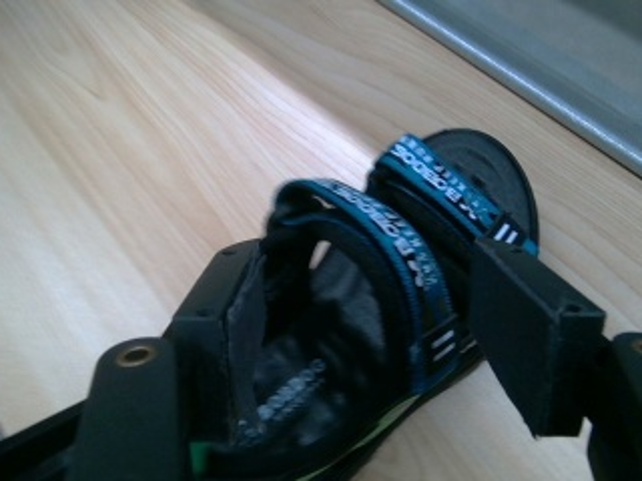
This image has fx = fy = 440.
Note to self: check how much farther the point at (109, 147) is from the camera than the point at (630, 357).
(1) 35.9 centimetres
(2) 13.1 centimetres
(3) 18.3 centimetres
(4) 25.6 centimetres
(3)
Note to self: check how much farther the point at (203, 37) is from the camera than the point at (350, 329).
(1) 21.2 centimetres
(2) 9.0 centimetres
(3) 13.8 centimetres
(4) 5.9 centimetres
(3)
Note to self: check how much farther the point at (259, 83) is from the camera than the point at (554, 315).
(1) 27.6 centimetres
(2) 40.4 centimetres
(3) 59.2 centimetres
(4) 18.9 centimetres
(4)
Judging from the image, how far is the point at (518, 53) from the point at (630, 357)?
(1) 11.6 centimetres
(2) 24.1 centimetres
(2)
